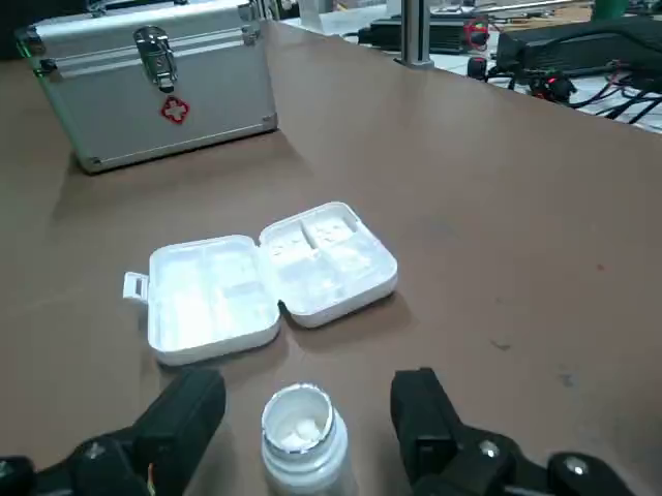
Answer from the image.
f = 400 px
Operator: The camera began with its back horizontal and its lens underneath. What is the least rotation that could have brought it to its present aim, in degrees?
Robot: About 54°.
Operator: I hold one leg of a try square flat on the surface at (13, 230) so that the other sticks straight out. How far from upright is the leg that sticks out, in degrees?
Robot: About 0°.
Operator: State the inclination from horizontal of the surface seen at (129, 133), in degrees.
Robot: About 88°.
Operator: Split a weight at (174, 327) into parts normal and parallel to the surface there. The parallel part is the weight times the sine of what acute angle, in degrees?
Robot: About 15°.
